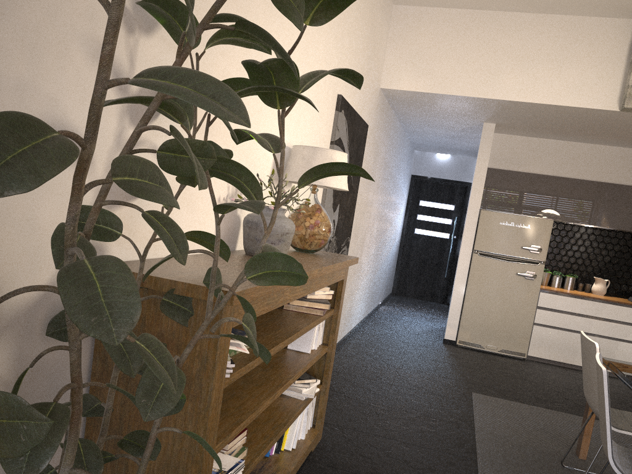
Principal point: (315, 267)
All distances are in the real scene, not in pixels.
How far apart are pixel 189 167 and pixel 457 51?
4953mm

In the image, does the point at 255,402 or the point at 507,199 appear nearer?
the point at 255,402

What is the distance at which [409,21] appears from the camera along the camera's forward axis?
5465 mm

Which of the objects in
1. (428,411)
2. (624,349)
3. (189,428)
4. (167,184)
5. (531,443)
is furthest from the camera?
(624,349)

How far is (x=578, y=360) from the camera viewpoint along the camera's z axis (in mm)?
6469

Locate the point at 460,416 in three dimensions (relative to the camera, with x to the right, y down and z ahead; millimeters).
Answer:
(1128, 1163, 4261)

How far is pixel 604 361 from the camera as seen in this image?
11.9 ft

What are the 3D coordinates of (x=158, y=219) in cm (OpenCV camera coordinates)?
(-30, -9, 105)

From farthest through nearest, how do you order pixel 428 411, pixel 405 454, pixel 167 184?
pixel 428 411, pixel 405 454, pixel 167 184

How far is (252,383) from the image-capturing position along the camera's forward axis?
8.03 ft

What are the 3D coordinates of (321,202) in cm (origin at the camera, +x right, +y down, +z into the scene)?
(4, -48, 409)

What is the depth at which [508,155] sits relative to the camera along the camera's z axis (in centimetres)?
708

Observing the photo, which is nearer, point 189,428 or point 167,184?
point 167,184

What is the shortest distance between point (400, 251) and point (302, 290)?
8129 millimetres

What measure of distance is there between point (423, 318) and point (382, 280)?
90cm

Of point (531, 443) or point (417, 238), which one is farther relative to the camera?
point (417, 238)

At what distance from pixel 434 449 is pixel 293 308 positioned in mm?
1412

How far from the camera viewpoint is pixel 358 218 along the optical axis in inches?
223

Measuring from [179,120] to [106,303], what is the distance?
643 millimetres

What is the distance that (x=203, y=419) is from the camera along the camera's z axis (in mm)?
1597

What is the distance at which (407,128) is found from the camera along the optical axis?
305 inches

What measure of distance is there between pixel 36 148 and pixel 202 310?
3.47 ft

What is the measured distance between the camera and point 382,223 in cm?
749
